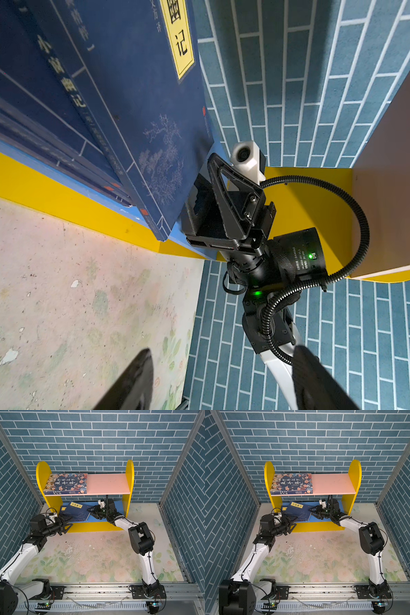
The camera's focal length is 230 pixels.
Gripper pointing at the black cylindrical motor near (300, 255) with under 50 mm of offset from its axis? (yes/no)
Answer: no
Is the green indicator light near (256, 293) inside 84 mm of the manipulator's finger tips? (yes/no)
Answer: no
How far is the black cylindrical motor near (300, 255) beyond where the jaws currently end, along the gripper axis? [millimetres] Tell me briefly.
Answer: Around 156 mm forward.
